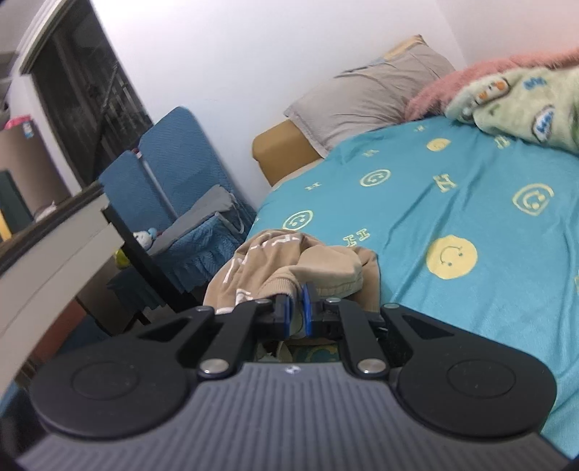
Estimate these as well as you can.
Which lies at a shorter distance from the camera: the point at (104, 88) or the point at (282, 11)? The point at (282, 11)
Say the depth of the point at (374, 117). 33.6 inches
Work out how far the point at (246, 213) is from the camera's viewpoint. 47.6 inches
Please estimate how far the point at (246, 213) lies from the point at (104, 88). 48.6 inches
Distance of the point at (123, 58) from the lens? 40.0 inches
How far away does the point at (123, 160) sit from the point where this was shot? 48.9 inches
